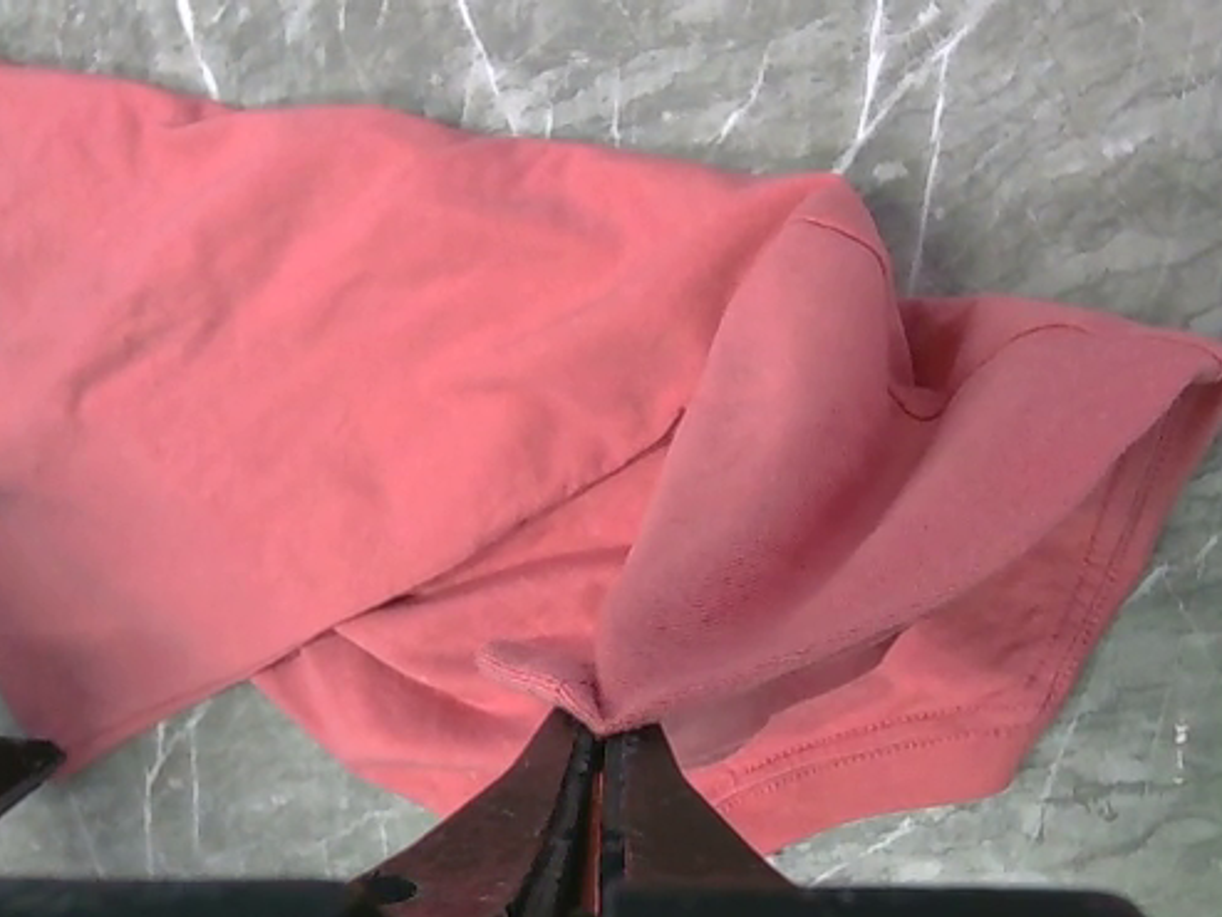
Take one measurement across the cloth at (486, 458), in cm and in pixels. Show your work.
Physical size ≈ 23.6 cm
Endpoints: (426, 801), (542, 142)
Size in the image = √((542 − 426)² + (801 − 142)²) = 669 px
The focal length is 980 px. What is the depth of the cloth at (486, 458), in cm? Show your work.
Depth = focal length × physical size ÷ size in the image = 980 × 23.6 ÷ 669 = 34.6 cm
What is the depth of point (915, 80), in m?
0.27
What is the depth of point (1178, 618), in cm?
26.7
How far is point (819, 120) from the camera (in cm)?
27.8
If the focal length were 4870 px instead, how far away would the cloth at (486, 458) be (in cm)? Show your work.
Depth = focal length × physical size ÷ size in the image = 4870 × 23.6 ÷ 669 = 171.8 cm
